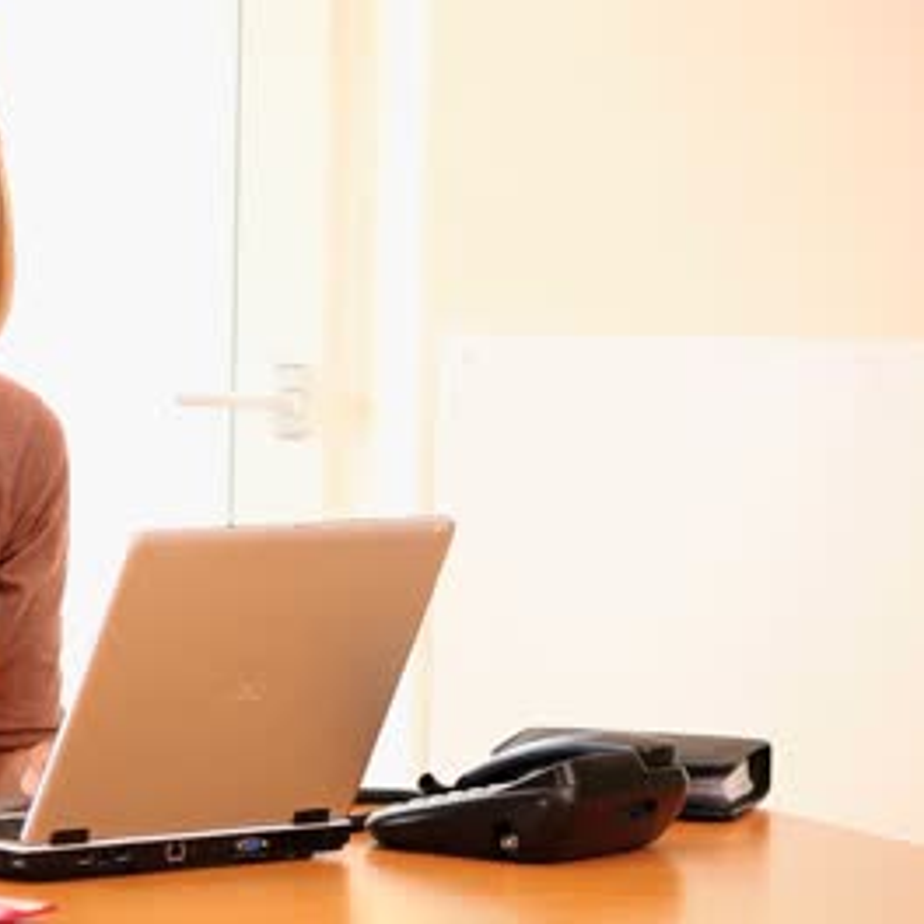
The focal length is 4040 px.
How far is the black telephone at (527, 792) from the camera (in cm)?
228.1
